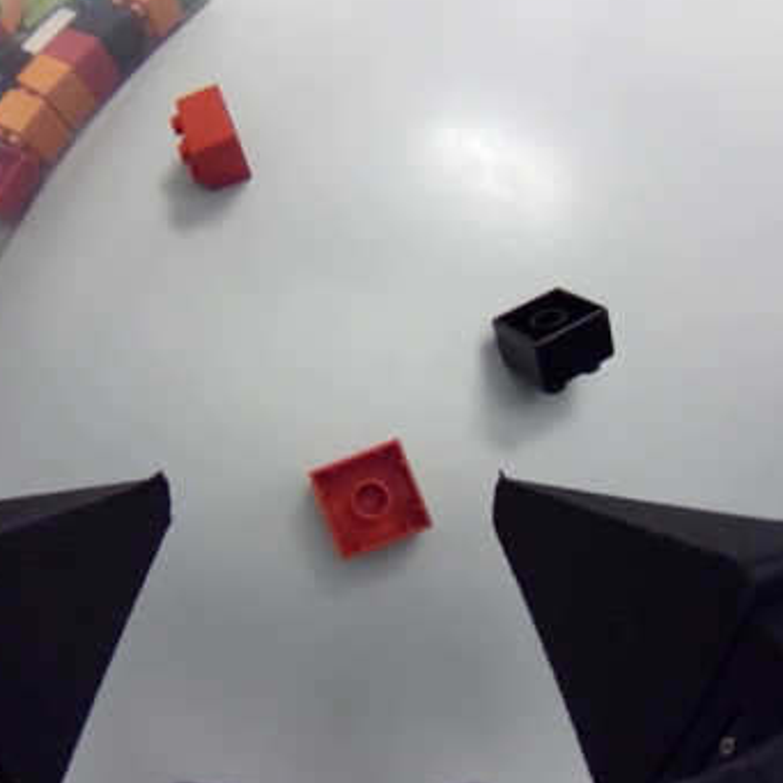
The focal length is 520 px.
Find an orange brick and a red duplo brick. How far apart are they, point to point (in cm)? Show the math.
Orange brick: pixel (47, 81), depth ≈ 18.6 cm
Red duplo brick: pixel (368, 497), depth ≈ 16.8 cm
Offset in the image plane ≈ 22.1 cm
Depth offset = 18.6 - 16.8 = 1.8 cm
Distance = sqrt(offset in the image plane^2 + depth offset^2) = sqrt(22.1^2 + 1.8^2) = 22.2 cm
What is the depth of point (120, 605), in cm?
8.2
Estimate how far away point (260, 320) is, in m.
0.20
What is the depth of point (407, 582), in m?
0.18
